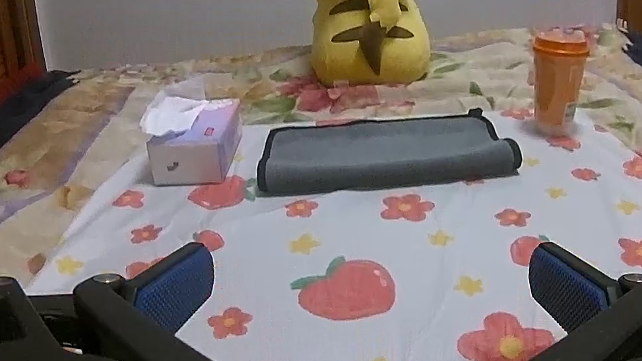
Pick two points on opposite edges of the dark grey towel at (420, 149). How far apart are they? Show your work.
Real size: about 28.9 cm
Opposite edges: (258, 164), (514, 141)
Apparent size = sqrt((514 - 258)^2 + (164 - 141)^2) = 257 px
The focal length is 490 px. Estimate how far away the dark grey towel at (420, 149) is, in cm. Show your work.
Distance = focal length * real size / apparent size = 490 * 28.9 / 257 = 55.1 cm
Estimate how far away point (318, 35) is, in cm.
93.2
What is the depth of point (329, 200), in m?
0.500
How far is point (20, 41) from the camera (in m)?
0.831
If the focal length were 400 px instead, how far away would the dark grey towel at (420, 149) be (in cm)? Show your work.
Distance = focal length * real size / apparent size = 400 * 28.9 / 257 = 45.0 cm
